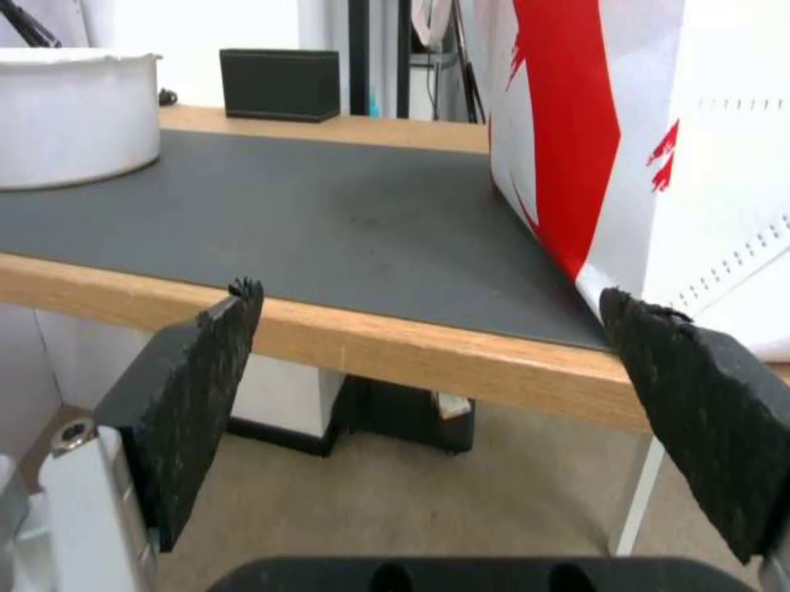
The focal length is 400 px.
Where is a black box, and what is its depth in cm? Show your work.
Location: (286, 85)
Opposite edges: (223, 84), (339, 86)
Size in the image = √((339 - 223)² + (86 - 84)²) = 116 px
Physical size ≈ 22.4 cm
Distance from the camera = focal length × physical size / size in the image = 400 × 22.4 / 116 = 77.2 cm
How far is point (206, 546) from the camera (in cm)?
105.7
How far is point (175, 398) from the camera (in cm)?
8.3
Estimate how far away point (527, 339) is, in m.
0.210
